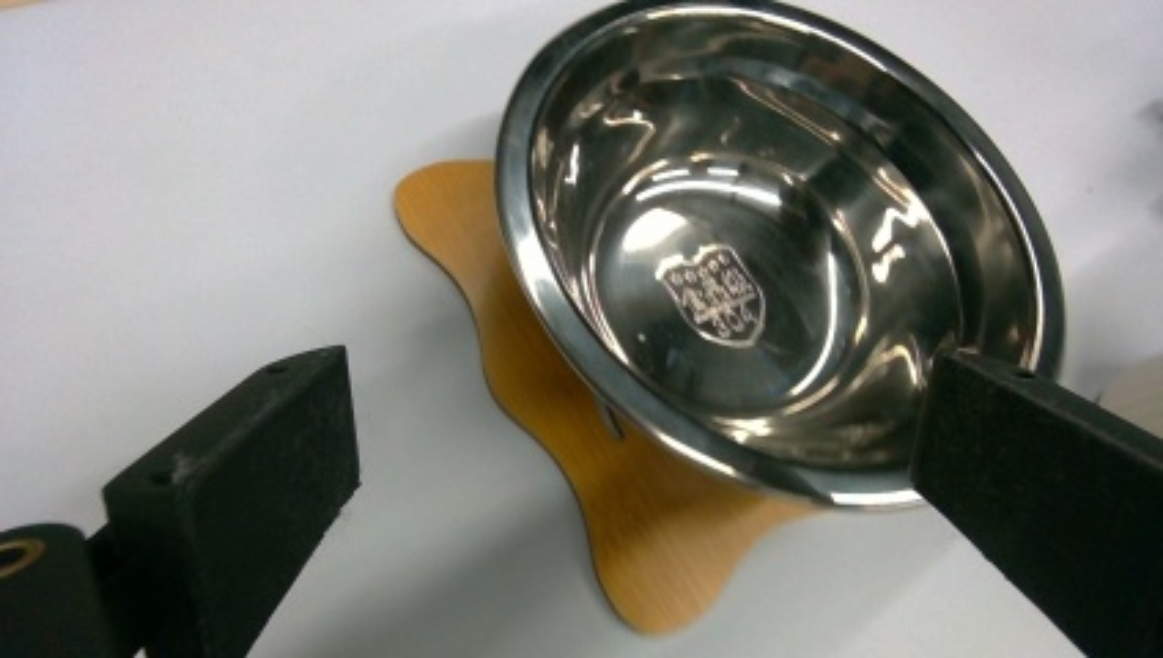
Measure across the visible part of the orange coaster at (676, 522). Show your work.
Physical size ≈ 12.6 cm
Opposite edges: (401, 223), (727, 575)
Size in the image = √((727 − 401)² + (575 − 223)²) = 480 px
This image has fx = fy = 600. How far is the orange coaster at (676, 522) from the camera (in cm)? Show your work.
Distance from the camera = focal length × physical size / size in the image = 600 × 12.6 / 480 = 15.8 cm
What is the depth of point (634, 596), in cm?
13.8
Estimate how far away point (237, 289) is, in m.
0.152
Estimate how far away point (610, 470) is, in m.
0.149
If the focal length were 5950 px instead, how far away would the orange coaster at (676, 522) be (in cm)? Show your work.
Distance from the camera = focal length × physical size / size in the image = 5950 × 12.6 / 480 = 156.2 cm
